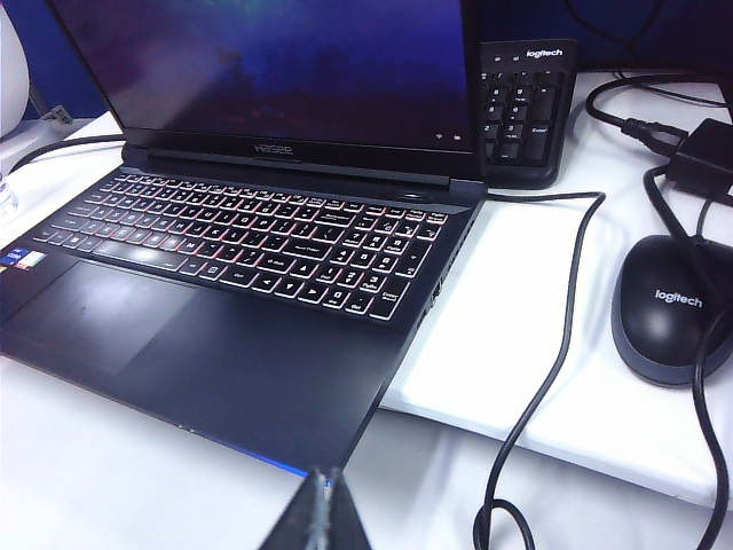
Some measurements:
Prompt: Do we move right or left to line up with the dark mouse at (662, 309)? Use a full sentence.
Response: To grasp the dark mouse at (662, 309), the jaws have to slide right.

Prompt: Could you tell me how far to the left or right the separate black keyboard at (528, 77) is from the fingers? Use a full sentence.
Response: The off-center distance of the separate black keyboard at (528, 77) from the gripper centerline is 12.9 centimeters to the right.

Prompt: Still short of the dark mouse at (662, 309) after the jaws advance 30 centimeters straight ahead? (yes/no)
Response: No.

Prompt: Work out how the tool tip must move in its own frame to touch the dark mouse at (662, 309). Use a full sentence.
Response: Shift 14.3 centimeters to the right, 6.2 centimeters down and 14.3 centimeters forward.

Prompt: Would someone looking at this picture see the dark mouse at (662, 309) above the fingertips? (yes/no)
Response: Yes.

